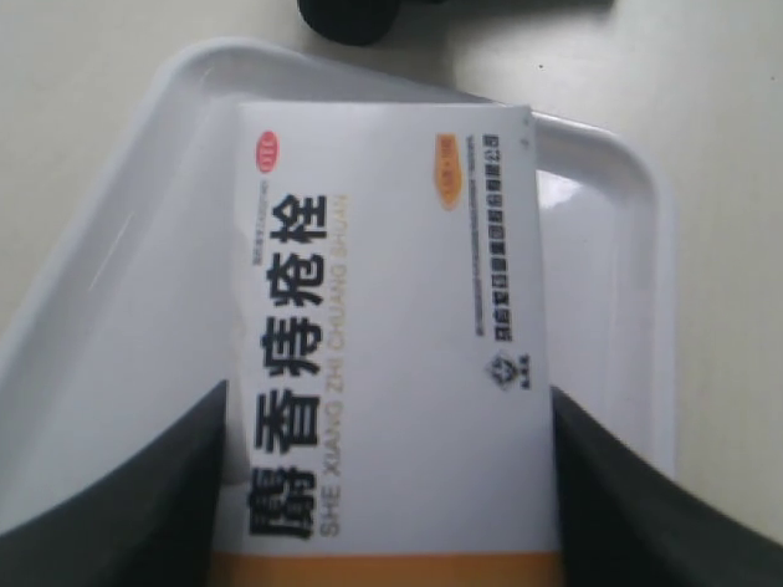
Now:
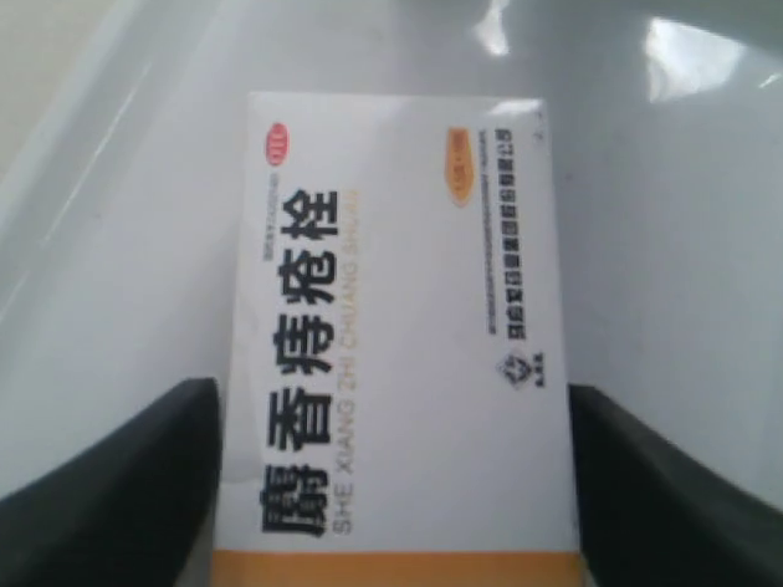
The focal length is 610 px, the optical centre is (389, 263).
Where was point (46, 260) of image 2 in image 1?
[53, 374]
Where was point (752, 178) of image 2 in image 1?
[570, 269]
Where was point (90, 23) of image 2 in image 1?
[78, 191]
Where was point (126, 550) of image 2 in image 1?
on the gripper
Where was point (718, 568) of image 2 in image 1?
on the gripper
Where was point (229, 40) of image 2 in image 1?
[188, 197]
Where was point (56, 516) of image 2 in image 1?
on the gripper
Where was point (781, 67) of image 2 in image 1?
[583, 191]
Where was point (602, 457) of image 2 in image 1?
on the gripper
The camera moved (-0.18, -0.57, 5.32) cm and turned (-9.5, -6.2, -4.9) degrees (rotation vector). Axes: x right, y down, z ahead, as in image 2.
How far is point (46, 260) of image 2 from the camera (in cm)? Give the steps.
Same point in image 1: (53, 374)
Lens distortion: small
Corrected for the turn = (53, 374) rotated by (9.5, 6.2, 4.9) degrees = (134, 244)
Shift in x = 134 - 46 = 88 px
Pixels from centre = 134 - 389 = -255 px
Depth = (focal length * move right - pixels from centre * move ahead) / shift = (610 * (-0.18) - (-255) * 5.32) / 88 = (-109.8 - (-1356.6)) / 88 = 1246.8 / 88 = 14.2 cm
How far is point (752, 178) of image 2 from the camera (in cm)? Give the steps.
Same point in image 1: (570, 269)
Lens distortion: small
Corrected for the turn = (570, 269) rotated by (9.5, 6.2, 4.9) degrees = (650, 185)
Shift in x = 650 - 752 = -102 px
Pixels from centre = 650 - 389 = 261 px
Depth = (focal length * move right - pixels from centre * move ahead) / shift = (610 * (-0.18) - 261 * 5.32) / (-102) = (-109.8 - 1388.52) / (-102) = -1498.32 / (-102) = 14.7 cm
